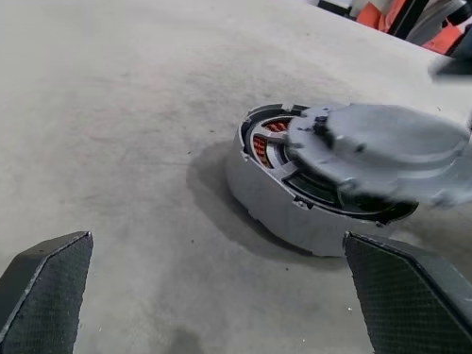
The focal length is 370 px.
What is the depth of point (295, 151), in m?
0.17
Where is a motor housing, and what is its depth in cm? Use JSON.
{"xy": [280, 216], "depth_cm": 16.0}
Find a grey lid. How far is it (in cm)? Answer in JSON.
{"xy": [384, 154], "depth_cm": 15.6}
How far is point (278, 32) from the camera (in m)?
0.40
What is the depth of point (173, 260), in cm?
14.8
